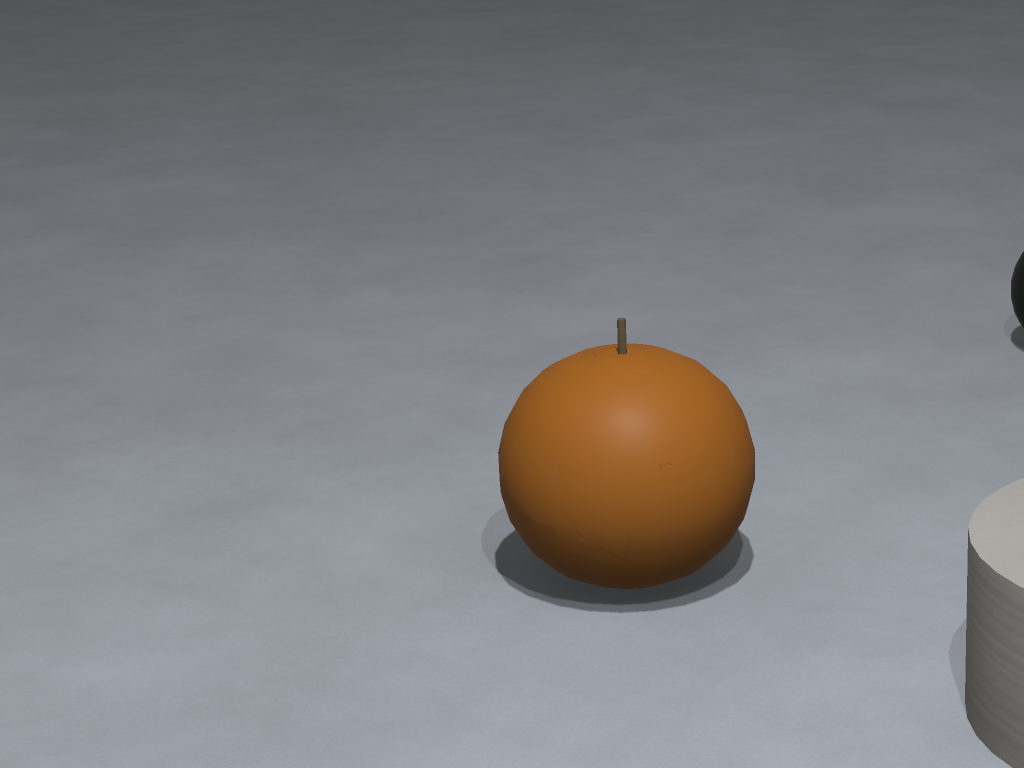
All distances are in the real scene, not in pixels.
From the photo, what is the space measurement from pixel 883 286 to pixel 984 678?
15.60 inches

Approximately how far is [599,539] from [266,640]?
0.321 ft

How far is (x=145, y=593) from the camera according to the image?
671mm

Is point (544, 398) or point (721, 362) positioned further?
point (721, 362)

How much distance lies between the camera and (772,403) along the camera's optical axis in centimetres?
80.4

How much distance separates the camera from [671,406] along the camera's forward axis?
627 mm

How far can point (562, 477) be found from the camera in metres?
0.626

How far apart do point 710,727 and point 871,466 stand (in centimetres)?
18.9

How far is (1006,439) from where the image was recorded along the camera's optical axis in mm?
759

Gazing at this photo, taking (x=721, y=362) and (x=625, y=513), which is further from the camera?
(x=721, y=362)

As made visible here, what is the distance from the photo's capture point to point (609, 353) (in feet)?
2.121

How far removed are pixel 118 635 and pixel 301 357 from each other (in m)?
0.251

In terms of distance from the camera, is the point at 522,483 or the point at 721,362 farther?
the point at 721,362

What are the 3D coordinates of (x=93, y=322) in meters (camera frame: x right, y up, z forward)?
(-0.173, 0.025, 0.937)

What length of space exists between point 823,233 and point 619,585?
40.7cm

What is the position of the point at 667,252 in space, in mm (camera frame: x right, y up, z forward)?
(68, 58, 997)

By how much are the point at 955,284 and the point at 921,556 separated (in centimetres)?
28.3

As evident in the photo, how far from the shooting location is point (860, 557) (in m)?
0.671

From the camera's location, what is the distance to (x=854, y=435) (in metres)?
0.769

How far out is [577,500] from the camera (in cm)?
62.4

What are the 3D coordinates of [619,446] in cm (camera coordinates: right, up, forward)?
(2.9, -1.7, 62.1)
